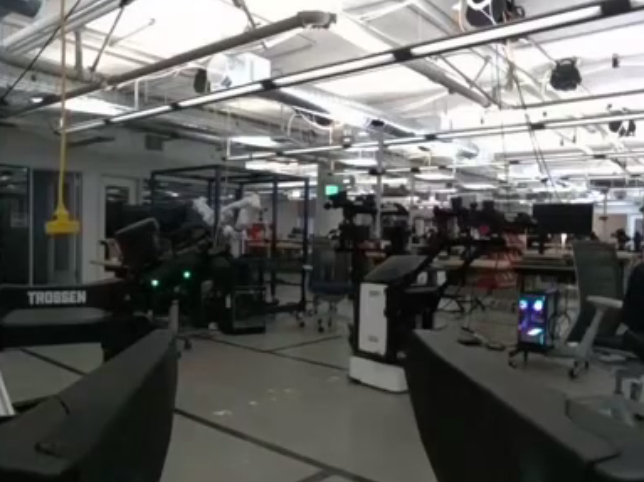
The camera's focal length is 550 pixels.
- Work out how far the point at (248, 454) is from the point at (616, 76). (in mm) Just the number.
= 4245
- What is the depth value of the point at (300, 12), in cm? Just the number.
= 359.8
